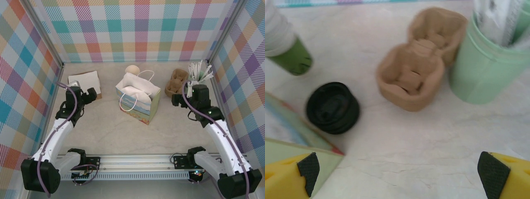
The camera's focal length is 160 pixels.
Projected onto the approach axis, the distance from the fingertips to the brown moulded pulp cup carrier near column 416, row 74 comes to 235 mm.
The horizontal offset in the image from the tool tip to the brown moulded pulp cup carrier near column 416, row 74 is 36 mm to the right.
